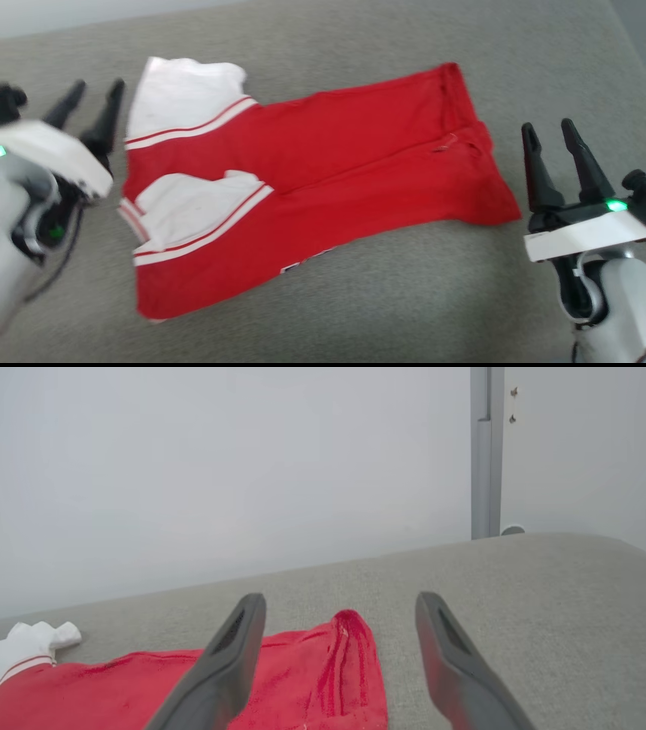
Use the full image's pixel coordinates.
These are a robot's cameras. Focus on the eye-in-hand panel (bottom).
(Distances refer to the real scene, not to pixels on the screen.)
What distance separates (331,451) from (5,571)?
0.58 m

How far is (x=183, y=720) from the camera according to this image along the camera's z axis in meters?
0.07

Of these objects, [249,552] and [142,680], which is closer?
[142,680]

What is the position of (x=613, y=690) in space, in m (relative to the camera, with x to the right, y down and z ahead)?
(0.177, 0.087, 0.219)

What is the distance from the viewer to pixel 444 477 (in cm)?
55.6

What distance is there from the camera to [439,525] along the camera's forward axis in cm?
59.4

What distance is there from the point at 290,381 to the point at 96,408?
0.883 feet

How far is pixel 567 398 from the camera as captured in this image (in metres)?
0.49

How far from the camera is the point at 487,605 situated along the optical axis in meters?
0.31

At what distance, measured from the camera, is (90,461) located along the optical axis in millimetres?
541

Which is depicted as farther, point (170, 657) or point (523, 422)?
point (523, 422)

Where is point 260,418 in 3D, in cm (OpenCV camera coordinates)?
(-8.7, -18.2, 51.6)

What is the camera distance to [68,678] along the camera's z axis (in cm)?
31.4

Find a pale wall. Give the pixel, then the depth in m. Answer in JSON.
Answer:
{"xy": [151, 419], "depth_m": 0.515}

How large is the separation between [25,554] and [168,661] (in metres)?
0.48

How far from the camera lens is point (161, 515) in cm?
58.4

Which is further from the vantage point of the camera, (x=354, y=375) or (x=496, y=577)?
(x=354, y=375)

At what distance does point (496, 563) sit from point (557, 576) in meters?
0.05
